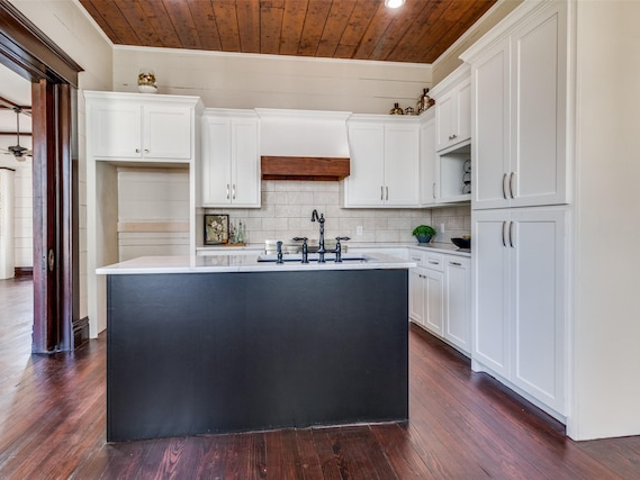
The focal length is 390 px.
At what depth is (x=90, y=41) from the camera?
3806 millimetres

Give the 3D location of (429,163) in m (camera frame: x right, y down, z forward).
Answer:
(1.22, -0.85, 4.35)

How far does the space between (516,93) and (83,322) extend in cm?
405

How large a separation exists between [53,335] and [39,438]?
5.25 feet

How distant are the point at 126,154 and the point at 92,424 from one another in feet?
8.24

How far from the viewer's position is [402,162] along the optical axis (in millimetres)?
4542

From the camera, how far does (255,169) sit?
429cm

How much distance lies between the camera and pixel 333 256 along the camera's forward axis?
107 inches

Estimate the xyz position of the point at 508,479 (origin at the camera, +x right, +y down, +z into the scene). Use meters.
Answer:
(0.83, 1.05, 1.70)

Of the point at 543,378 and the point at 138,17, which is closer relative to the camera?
the point at 543,378

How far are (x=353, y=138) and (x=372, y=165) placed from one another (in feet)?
1.24

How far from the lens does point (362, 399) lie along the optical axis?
7.22ft

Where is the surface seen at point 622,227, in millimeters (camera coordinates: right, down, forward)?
(1569, -65, 2016)

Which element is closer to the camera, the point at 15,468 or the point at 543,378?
the point at 15,468

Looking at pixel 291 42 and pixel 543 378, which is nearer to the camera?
pixel 543 378

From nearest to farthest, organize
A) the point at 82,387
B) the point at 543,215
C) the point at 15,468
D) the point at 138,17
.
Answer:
the point at 15,468 → the point at 543,215 → the point at 82,387 → the point at 138,17

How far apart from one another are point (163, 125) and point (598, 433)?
4070 millimetres

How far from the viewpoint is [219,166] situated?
4239mm

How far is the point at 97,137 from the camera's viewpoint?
3726 millimetres

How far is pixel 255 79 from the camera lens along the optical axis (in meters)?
4.63

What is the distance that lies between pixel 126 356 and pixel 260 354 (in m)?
0.69

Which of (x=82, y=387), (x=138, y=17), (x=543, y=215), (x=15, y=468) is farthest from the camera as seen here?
(x=138, y=17)

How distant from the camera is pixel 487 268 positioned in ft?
9.08
